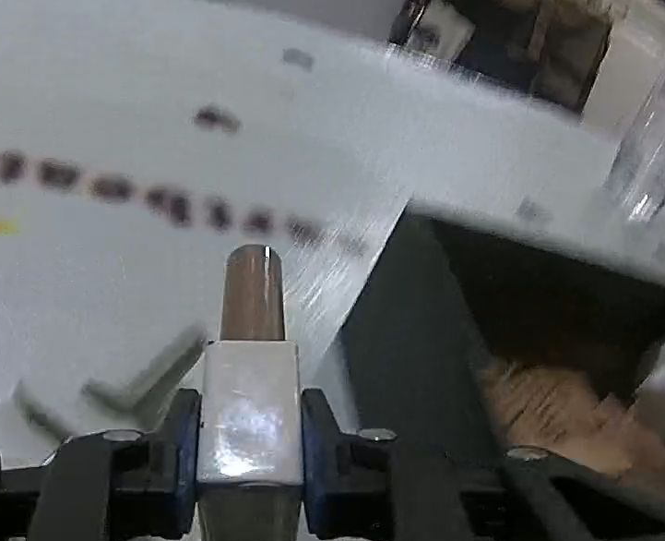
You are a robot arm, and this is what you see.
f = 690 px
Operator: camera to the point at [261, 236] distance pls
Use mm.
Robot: Somewhere near 313 mm.
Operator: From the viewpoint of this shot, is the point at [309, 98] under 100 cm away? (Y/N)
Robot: Y
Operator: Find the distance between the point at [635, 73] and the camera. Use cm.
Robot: 206.6 cm or so.
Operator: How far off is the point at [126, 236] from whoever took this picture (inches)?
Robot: It's about 10.8 in away.
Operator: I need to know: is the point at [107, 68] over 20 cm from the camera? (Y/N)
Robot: Y
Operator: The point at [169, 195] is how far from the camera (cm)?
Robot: It's 31.1 cm away.
